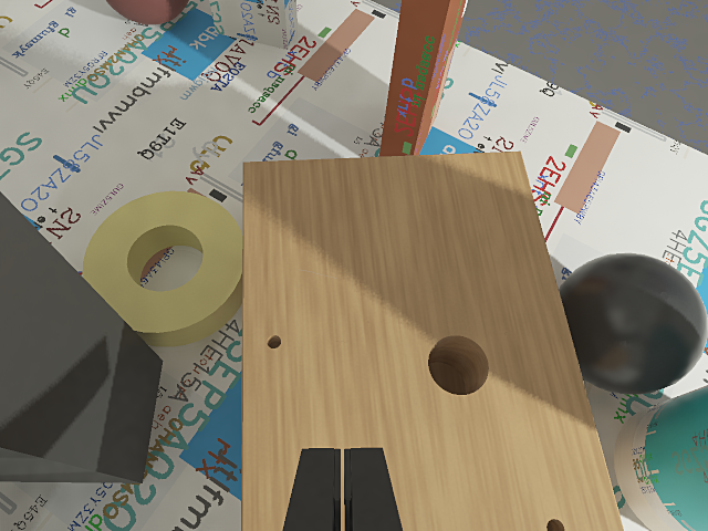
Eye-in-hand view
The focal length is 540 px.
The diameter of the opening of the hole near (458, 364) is 1.9 cm.
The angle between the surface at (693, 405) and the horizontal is 90 degrees.
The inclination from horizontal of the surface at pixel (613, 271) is 38 degrees.
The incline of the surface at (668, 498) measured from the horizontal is 90 degrees.
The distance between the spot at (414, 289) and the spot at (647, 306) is 8.7 cm.
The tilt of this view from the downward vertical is 26 degrees.
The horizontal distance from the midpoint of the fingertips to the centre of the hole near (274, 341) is 4.4 cm.
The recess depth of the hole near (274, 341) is 0.6 cm.
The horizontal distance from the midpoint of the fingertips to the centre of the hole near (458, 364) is 4.8 cm.
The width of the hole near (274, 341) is 0.4 cm.
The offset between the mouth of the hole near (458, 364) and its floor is 3.0 cm.
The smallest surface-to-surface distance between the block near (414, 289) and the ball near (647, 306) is 1.7 cm.
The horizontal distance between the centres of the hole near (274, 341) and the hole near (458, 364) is 5.7 cm.
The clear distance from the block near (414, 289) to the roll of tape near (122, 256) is 0.6 cm.
